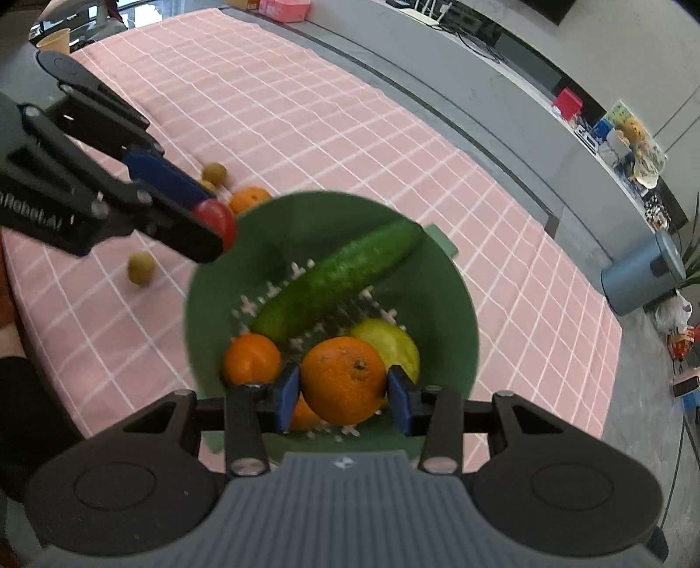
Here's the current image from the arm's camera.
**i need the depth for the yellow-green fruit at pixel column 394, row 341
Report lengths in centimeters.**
approx. 21.6 centimeters

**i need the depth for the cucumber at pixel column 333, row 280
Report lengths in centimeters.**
approx. 22.0 centimeters

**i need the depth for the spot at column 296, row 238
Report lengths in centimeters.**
approx. 25.6 centimeters

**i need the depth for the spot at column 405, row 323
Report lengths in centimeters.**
approx. 27.3 centimeters

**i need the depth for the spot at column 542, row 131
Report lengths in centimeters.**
approx. 115.4 centimeters

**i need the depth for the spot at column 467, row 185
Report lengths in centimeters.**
approx. 41.3 centimeters

